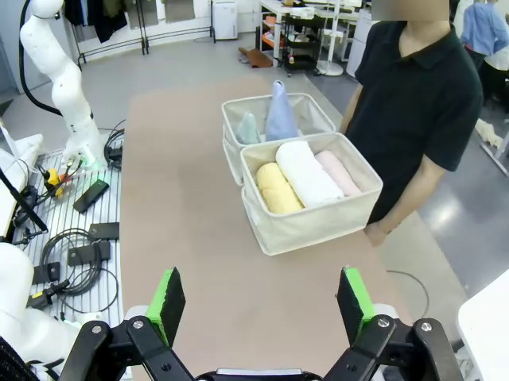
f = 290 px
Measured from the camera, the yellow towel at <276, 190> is 68.1 centimetres away.
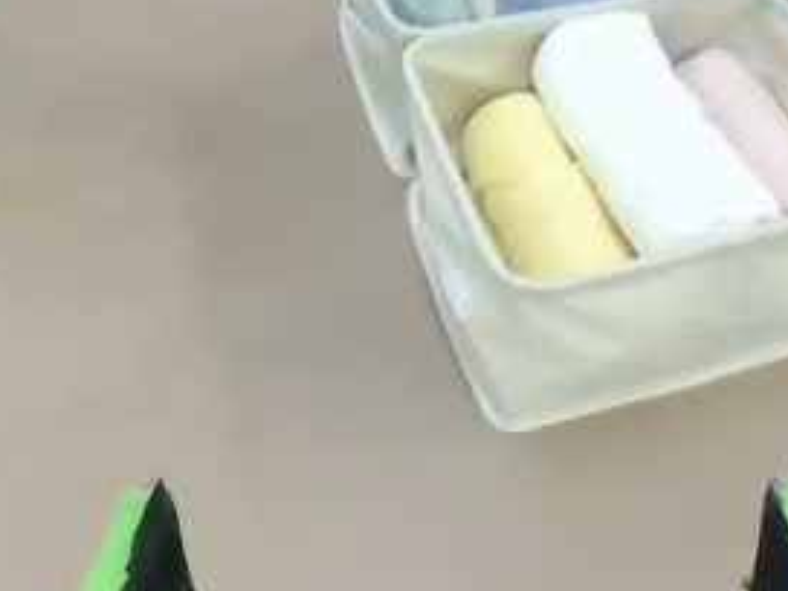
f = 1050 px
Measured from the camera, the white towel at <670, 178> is 61.6 centimetres away.
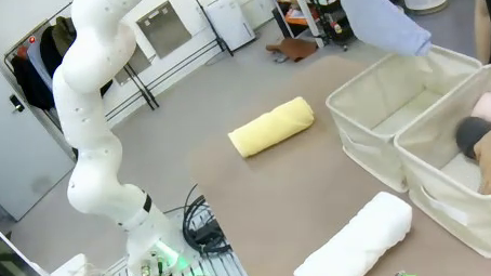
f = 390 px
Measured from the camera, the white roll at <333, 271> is 59.3 centimetres away.
